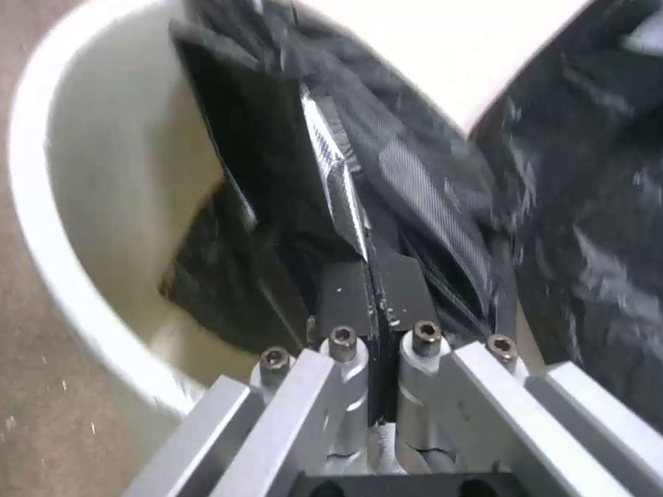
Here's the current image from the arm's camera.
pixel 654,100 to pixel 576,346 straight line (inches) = 8.2
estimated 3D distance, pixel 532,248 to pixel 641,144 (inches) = 5.0
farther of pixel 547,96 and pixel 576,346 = pixel 547,96
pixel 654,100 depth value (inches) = 13.7
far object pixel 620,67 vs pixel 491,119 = pixel 491,119
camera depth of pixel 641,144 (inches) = 13.7
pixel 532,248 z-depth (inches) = 15.9
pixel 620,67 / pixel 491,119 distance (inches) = 5.2
